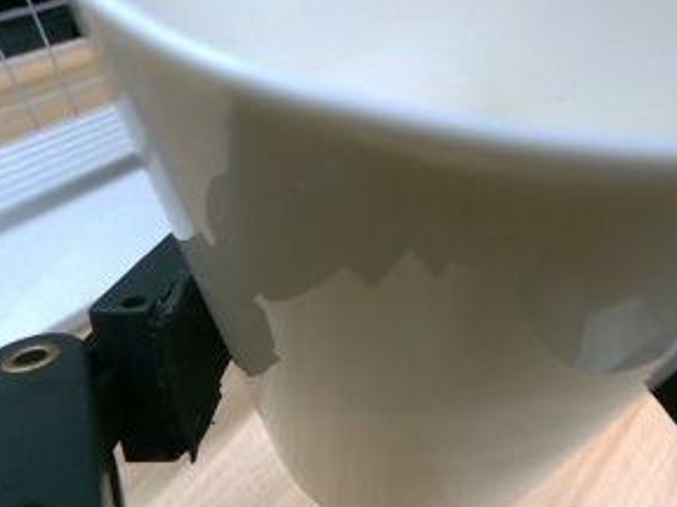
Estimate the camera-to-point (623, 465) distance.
21.3 centimeters
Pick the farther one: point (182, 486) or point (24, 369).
Point (182, 486)
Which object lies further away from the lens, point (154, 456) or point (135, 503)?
Point (135, 503)
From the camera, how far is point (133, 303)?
7.9 centimeters
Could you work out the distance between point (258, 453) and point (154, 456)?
14.7 centimeters
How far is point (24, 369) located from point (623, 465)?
23.3 centimeters
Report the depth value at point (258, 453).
22.0 centimeters
